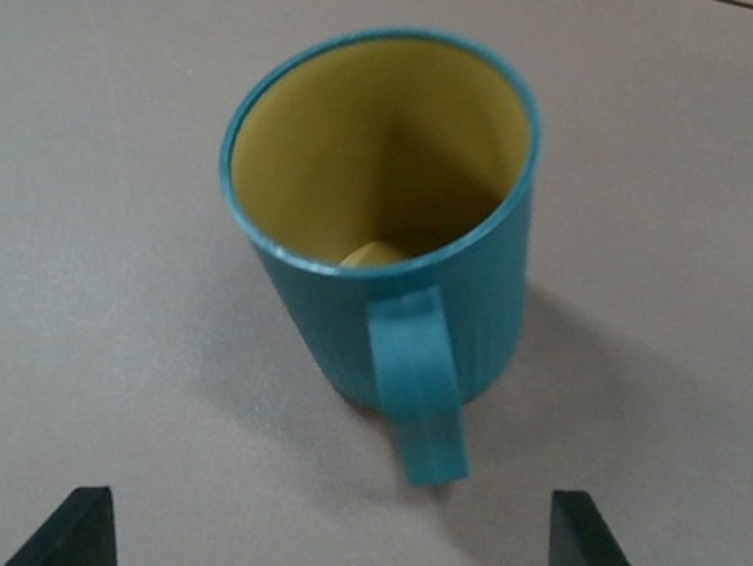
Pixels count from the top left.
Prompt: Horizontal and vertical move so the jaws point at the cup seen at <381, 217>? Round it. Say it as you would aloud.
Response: Right one centimetre, then up seven centimetres

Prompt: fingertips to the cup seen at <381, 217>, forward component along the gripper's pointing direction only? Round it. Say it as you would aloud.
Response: Eleven centimetres

